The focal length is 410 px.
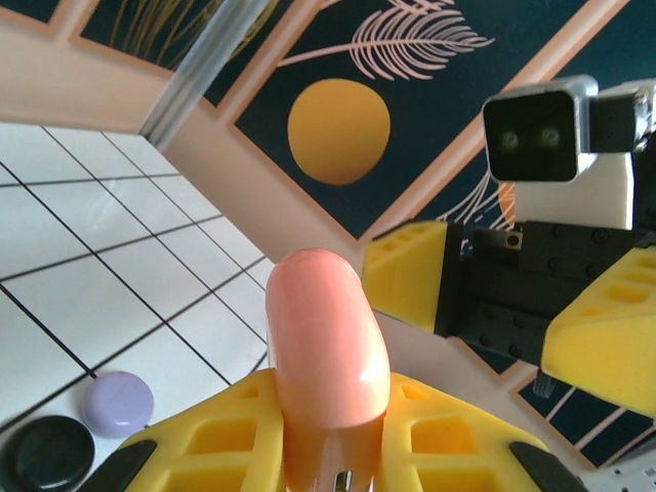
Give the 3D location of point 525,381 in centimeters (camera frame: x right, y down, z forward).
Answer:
(35.2, 23.6, 71.1)

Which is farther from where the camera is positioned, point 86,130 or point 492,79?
point 492,79

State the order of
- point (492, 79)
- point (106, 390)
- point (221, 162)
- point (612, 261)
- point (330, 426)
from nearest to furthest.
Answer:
point (330, 426)
point (612, 261)
point (106, 390)
point (492, 79)
point (221, 162)

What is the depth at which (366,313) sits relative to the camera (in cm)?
7.9

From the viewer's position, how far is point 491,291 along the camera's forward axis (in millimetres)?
211

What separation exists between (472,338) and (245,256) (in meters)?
0.461

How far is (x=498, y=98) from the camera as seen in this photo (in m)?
0.182

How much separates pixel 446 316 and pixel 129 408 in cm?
23.1

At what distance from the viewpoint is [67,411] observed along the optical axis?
276 mm

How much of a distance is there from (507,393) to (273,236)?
51.0 cm

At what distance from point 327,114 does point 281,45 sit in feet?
0.457

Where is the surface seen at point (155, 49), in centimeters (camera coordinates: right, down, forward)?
(-26.0, -30.3, 61.3)

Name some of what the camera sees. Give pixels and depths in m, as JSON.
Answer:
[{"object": "case", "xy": [327, 349], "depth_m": 0.070}]

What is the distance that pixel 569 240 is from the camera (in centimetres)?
18.0

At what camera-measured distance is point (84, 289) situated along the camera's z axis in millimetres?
364

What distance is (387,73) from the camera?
0.660 metres

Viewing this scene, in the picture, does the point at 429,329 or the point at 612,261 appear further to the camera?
the point at 429,329

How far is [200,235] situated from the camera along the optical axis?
0.580 m
